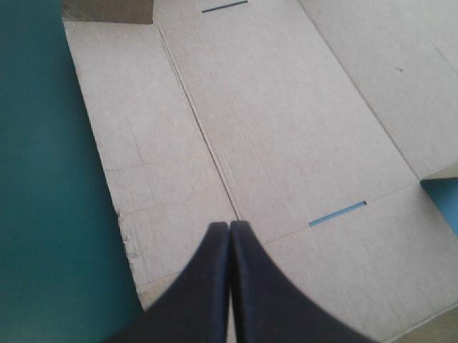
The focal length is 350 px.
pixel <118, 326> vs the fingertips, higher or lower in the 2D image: lower
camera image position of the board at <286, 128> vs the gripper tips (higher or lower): higher
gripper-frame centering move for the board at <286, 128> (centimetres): 6.1 right, 3.1 down
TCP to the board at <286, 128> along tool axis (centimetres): 24.0
